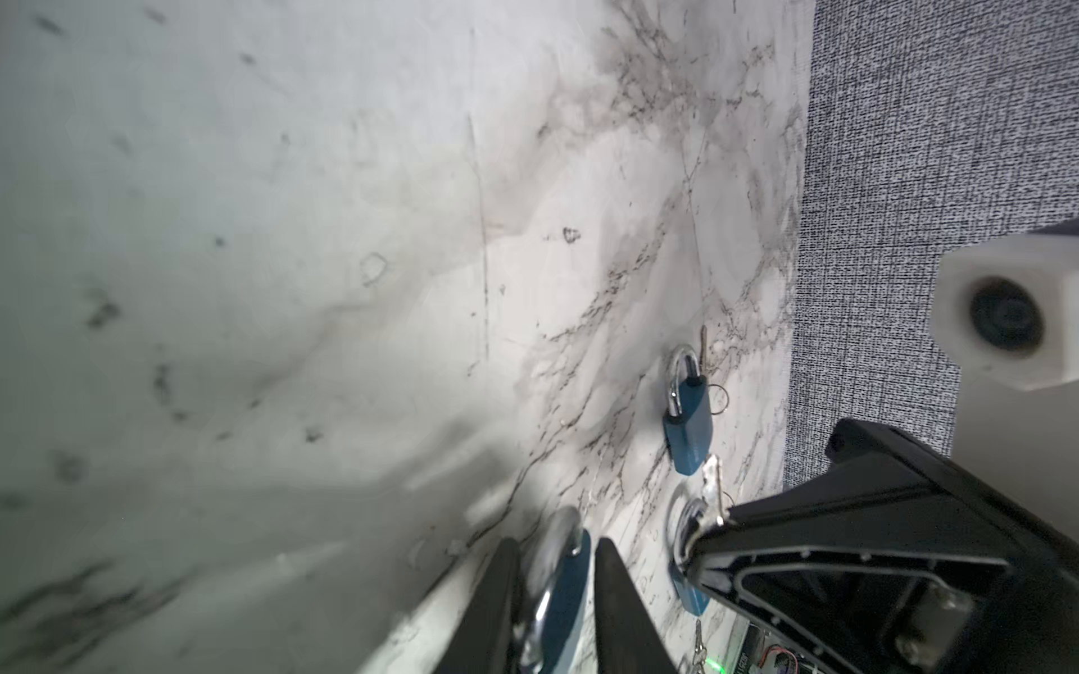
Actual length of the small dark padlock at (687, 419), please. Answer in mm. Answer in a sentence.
The true length of the small dark padlock at (687, 419), not its pixel size, is 62 mm.
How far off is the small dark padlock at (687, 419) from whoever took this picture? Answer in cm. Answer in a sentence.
The small dark padlock at (687, 419) is at a depth of 18.3 cm.
